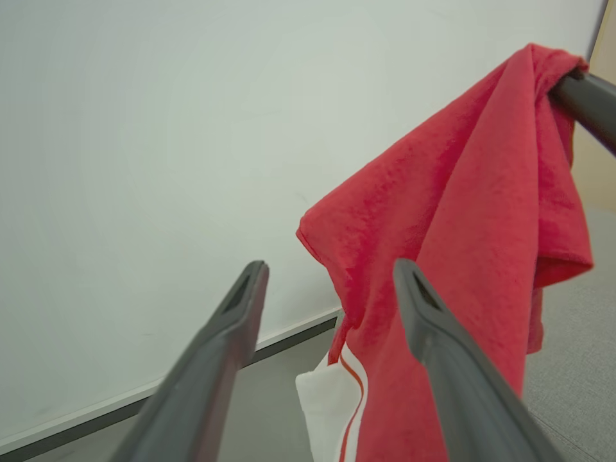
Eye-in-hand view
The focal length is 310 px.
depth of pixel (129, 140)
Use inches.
Approximately 20.2 inches

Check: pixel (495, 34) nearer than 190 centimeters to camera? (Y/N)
Y

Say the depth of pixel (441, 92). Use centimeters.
Approximately 88.2 centimeters

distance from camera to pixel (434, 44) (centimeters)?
Approximately 80.1 centimeters

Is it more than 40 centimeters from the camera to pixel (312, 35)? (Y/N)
Y

